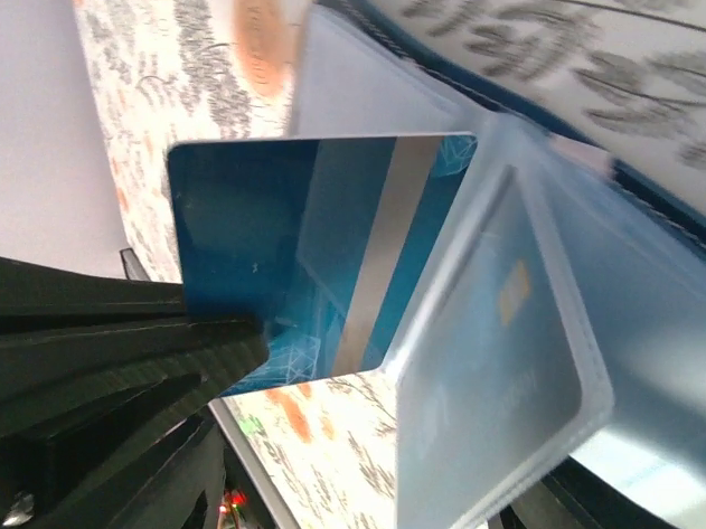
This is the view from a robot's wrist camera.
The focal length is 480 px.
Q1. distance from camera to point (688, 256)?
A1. 7.7 centimeters

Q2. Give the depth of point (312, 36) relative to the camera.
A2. 15.0 centimeters

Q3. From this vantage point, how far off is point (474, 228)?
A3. 10.6 centimeters

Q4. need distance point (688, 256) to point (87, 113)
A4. 57.4 centimeters

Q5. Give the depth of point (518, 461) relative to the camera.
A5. 7.5 centimeters

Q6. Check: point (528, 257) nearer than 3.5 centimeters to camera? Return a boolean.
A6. false

